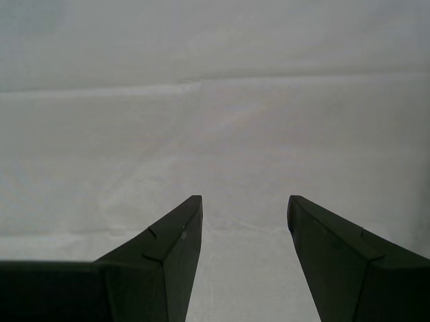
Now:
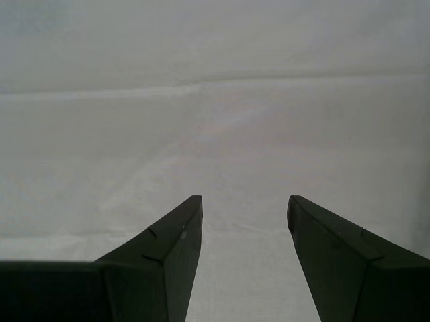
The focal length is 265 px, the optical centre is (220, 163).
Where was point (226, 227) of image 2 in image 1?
[226, 225]
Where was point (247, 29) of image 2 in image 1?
[247, 27]
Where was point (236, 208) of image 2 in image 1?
[236, 207]
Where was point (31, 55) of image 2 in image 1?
[30, 53]
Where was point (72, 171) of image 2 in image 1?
[72, 169]
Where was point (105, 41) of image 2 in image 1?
[104, 39]
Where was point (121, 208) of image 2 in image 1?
[120, 207]
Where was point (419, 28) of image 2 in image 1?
[420, 27]
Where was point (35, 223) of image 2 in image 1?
[35, 222]
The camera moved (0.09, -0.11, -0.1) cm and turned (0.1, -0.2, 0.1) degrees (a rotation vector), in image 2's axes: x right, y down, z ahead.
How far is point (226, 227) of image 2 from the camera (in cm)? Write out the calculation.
Match in image 1: (226, 225)
Lens distortion: small
With the camera's turn undone = (226, 225) rotated by (-0.1, 0.2, -0.1) degrees = (227, 225)
Disparity in y = 225 - 227 = -2 px, too small to triangulate
Estimated depth ≈ 27.8 cm
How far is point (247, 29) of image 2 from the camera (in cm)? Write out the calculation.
Match in image 1: (247, 27)
Lens distortion: small
With the camera's turn undone = (247, 27) rotated by (-0.1, 0.2, -0.1) degrees = (248, 27)
Disparity in y = 27 - 29 = -2 px, too small to triangulate
Estimated depth ≈ 32.3 cm
